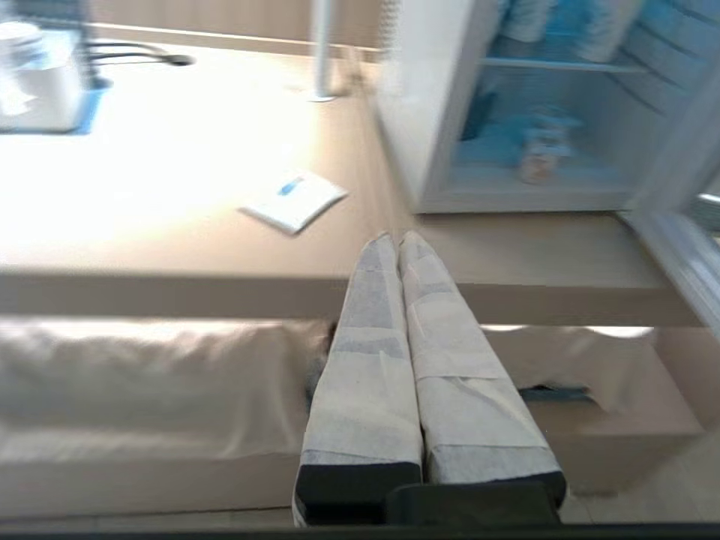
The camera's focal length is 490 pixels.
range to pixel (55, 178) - 26.7 in
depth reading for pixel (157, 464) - 37.3 in
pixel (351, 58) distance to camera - 41.6 in
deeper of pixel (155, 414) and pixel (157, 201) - Pixel (155, 414)
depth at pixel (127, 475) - 38.2 in
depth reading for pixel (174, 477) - 39.5 in
